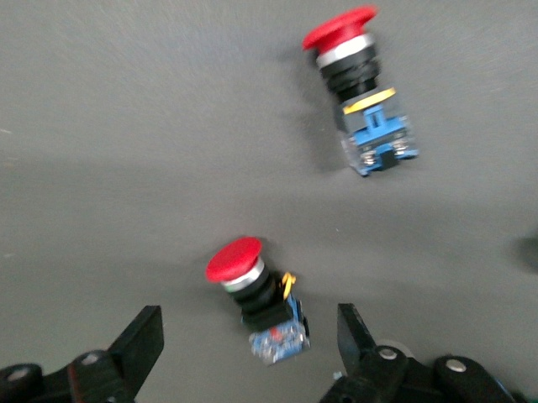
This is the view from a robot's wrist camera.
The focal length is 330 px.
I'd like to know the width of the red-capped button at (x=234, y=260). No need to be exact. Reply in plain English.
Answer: I'd estimate 37 millimetres.
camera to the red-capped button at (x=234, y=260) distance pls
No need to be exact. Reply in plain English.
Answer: Roughly 192 millimetres from the viewpoint.
